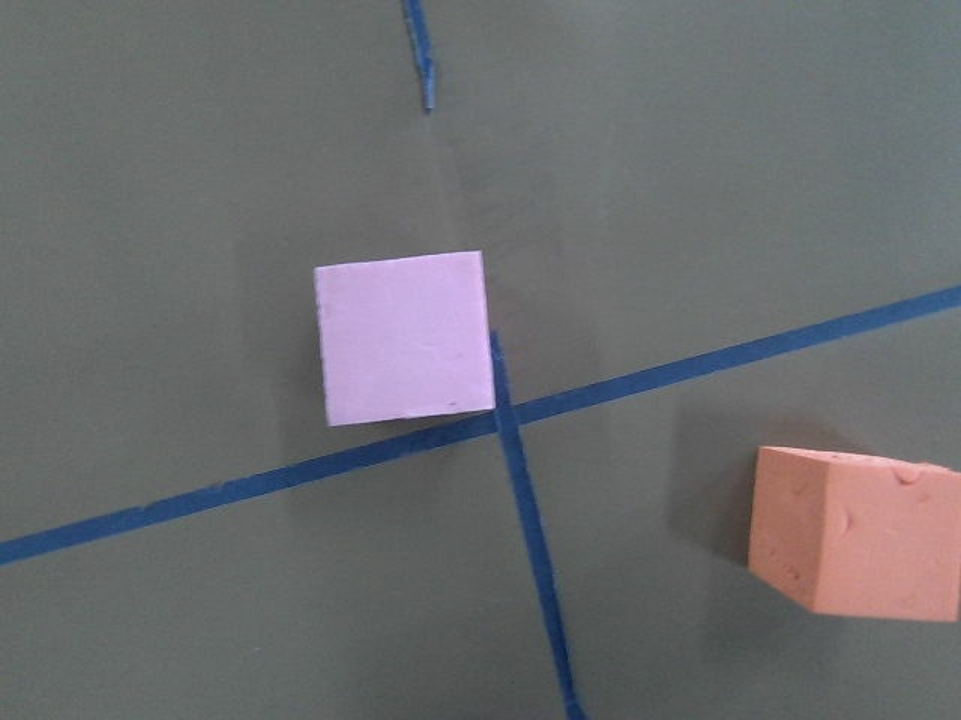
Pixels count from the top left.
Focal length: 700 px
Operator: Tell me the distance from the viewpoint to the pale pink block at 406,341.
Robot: ~26.2 cm
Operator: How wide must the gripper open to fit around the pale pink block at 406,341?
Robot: ~6.2 cm
